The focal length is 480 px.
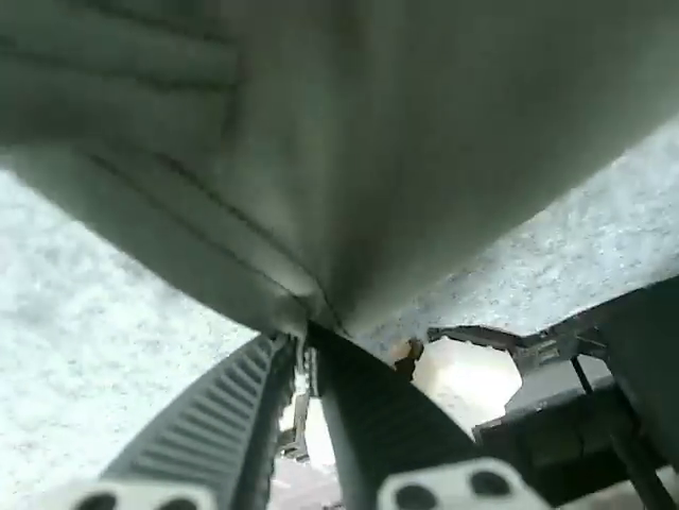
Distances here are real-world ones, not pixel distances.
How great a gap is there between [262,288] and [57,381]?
8.9 cm

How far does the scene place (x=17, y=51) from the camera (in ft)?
0.266

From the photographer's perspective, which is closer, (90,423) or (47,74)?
(47,74)

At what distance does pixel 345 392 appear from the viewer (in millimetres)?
103

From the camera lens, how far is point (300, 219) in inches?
4.98

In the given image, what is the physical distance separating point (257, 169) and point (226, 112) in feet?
0.054

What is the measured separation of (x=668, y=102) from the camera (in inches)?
5.21

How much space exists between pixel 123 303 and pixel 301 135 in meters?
0.078

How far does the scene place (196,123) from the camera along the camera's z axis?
10.0cm

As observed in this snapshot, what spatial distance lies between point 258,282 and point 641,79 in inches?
4.53

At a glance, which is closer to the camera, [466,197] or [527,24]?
[527,24]

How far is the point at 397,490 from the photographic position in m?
0.073

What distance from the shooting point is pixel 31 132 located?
91mm

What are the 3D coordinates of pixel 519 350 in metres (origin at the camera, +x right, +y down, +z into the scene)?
(0.088, 0.045, 0.231)

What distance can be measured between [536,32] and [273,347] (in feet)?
0.310

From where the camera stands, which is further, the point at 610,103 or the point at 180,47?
the point at 610,103

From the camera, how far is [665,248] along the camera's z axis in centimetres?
18.8

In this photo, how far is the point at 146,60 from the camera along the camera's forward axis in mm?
88

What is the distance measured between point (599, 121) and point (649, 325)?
0.136m

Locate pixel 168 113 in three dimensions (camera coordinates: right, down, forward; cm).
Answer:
(-3.4, -2.9, 9.6)

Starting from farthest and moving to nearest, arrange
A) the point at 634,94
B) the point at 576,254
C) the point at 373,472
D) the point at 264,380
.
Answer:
the point at 576,254
the point at 634,94
the point at 264,380
the point at 373,472

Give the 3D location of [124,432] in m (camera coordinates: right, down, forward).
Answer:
(-0.092, 0.076, 0.207)

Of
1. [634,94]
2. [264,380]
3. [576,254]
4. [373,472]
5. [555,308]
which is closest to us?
[373,472]
